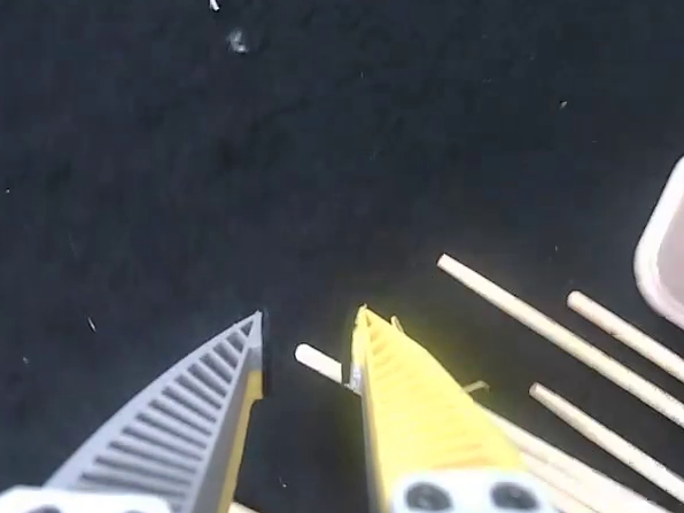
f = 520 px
Find the real distance, not the image one, between pixel (x=488, y=405) and pixel (x=557, y=293). Give it in millimeters. Leave out the unit. 49
nearer the camera? pixel (x=561, y=420) or pixel (x=575, y=36) pixel (x=561, y=420)
How far does pixel (x=406, y=249) lie from the point of view of this shot? Give it in millimeters. Leave out the unit. 192
